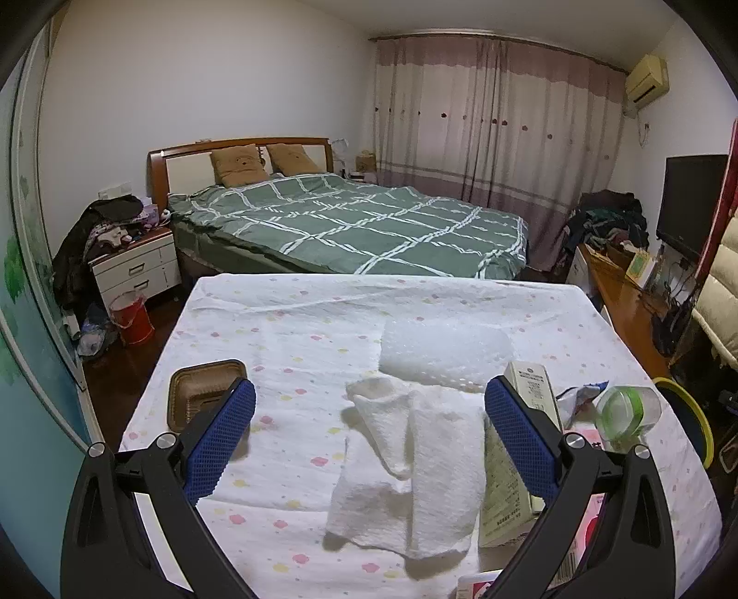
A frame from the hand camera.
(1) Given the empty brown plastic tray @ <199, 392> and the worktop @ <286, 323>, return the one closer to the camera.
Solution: The empty brown plastic tray.
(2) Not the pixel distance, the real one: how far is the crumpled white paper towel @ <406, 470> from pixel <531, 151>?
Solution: ~312.9 cm.
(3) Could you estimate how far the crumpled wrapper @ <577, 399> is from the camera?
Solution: ~20.9 cm.
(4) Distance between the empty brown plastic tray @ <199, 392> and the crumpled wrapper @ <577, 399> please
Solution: ~35.2 cm.
